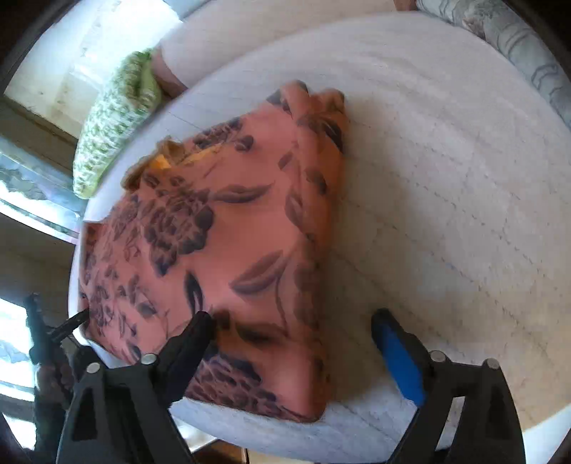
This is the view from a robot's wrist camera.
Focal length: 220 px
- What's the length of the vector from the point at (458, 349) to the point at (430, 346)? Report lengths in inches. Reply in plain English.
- It's about 0.8 inches.
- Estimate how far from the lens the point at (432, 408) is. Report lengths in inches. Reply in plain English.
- 1.6 inches.
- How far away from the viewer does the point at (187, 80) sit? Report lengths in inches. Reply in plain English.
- 19.3 inches, roughly.
